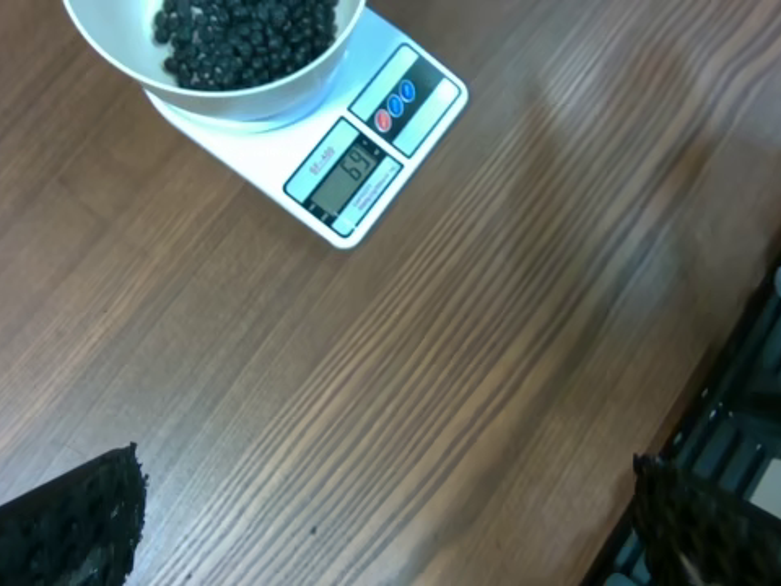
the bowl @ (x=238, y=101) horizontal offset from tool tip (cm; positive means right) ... -8.7
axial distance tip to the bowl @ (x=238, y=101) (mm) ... 229
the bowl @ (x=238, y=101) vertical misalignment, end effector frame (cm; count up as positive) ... 4.1
